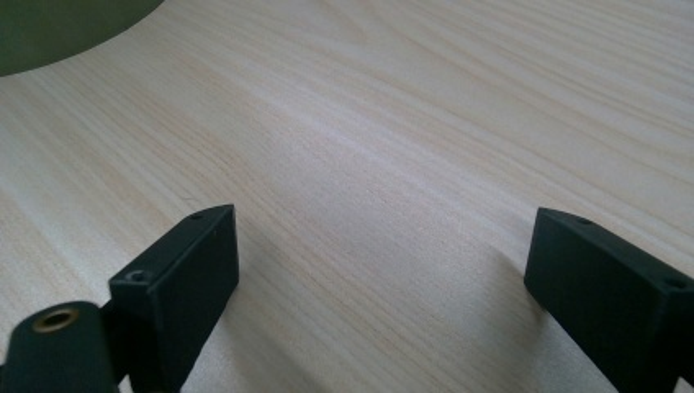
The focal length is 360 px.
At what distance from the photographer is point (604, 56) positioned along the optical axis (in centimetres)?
14.9

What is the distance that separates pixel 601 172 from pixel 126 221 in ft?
0.526

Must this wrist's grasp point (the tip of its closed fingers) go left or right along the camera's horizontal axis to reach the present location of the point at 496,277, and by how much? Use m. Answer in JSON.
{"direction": "right", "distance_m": 0.036}

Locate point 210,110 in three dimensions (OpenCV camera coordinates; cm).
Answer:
(-5.2, -3.3, 13.6)

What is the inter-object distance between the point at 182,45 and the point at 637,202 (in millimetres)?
184

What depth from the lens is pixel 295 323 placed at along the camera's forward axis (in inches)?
3.93

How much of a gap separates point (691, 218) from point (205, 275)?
0.146 metres

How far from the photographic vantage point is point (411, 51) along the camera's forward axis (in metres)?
0.150

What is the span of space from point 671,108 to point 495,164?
0.077 meters

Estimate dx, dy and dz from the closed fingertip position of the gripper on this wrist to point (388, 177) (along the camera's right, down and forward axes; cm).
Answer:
(0.6, -1.3, 0.9)

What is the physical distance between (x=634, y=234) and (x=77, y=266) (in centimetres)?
17.3

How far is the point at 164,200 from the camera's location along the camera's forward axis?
118mm

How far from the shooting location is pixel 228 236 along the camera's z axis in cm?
8.2

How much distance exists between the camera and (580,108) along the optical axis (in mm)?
135

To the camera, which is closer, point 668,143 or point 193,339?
point 193,339

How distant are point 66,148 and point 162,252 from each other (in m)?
0.097

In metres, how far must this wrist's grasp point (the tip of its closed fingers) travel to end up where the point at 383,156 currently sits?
0.025

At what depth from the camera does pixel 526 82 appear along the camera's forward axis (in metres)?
0.142

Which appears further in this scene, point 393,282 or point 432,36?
point 432,36

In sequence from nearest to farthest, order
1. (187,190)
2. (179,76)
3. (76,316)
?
(76,316) → (187,190) → (179,76)

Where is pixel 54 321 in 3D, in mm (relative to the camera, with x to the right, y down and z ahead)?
(-45, 19, 55)

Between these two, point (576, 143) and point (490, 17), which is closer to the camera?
point (576, 143)

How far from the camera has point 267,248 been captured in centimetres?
11.0

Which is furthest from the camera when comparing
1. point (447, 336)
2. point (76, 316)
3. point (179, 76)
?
point (179, 76)

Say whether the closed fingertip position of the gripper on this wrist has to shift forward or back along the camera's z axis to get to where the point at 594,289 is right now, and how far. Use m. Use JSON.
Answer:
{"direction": "back", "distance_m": 0.044}

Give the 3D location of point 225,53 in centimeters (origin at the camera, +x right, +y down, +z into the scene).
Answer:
(-5.2, -6.1, 15.0)

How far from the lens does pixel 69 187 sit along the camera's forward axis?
12.0 cm
